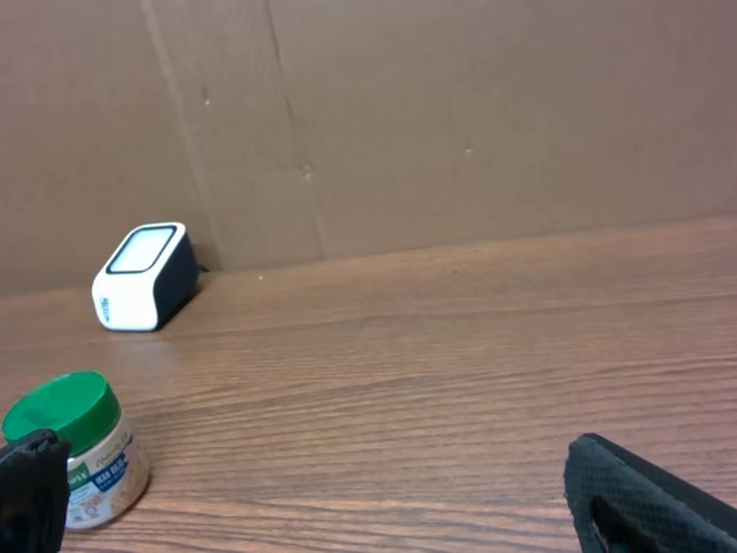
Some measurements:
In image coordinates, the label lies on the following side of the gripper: left.
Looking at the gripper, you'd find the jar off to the left in this shot.
